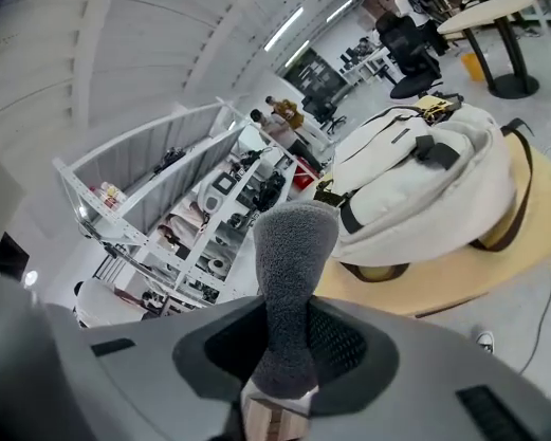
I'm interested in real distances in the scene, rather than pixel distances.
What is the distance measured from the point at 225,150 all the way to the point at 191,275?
1724 mm

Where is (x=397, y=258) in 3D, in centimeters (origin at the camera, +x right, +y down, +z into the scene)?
(18.6, 6.0, 20.4)

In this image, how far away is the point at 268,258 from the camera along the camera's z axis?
0.333 ft

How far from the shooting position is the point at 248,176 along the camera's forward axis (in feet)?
4.388

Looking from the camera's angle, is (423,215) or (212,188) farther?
(212,188)

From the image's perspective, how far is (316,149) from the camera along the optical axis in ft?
11.372

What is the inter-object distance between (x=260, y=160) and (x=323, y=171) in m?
1.397

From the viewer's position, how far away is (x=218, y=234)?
6.391ft

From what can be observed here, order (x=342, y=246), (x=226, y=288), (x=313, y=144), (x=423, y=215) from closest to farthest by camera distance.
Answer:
(x=423, y=215) < (x=342, y=246) < (x=226, y=288) < (x=313, y=144)

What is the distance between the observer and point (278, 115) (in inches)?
90.49

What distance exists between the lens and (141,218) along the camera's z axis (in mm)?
908

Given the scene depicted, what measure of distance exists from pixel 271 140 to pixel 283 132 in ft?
1.203

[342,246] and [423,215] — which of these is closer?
[423,215]

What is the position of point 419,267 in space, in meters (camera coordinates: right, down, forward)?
(0.239, 0.080, 0.203)

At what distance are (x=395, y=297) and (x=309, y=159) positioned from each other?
2.559m

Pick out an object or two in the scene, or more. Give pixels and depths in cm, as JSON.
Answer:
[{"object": "cloth", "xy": [293, 260], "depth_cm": 9.9}, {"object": "backpack", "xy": [428, 182], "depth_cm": 15.0}]

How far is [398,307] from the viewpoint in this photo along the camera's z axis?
0.663 feet

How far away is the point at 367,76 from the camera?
3102 millimetres
